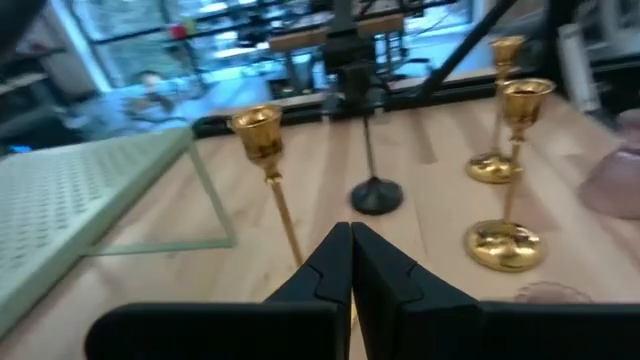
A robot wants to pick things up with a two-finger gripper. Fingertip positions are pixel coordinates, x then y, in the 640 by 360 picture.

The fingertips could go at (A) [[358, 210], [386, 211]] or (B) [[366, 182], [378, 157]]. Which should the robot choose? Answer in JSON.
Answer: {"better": "B", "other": "too_narrow"}

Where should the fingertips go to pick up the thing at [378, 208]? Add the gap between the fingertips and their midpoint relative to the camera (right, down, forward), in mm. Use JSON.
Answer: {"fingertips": [[352, 172], [392, 172]], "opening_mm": 51, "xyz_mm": [62, -14, 407]}

